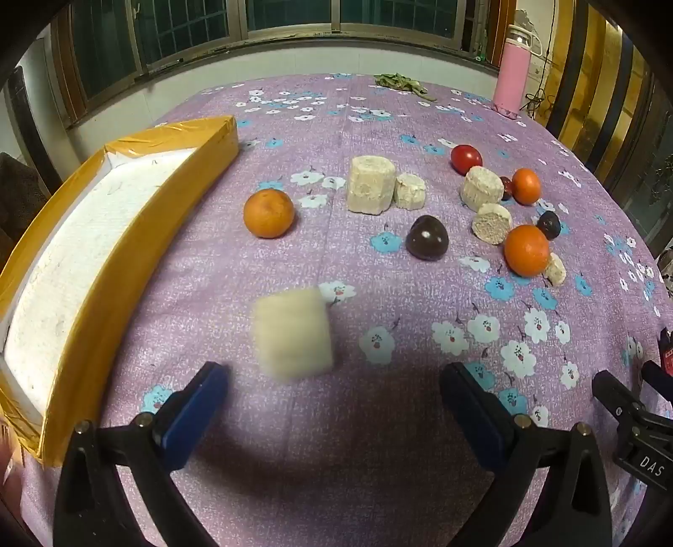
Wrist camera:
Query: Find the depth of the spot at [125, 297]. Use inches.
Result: 4.5 inches
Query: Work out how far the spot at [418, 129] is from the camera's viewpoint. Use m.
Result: 0.261 meters
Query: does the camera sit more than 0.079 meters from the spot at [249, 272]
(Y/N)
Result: Y
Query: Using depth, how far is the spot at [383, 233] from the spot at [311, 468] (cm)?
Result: 13.6 centimeters
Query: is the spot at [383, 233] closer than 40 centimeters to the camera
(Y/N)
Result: Y
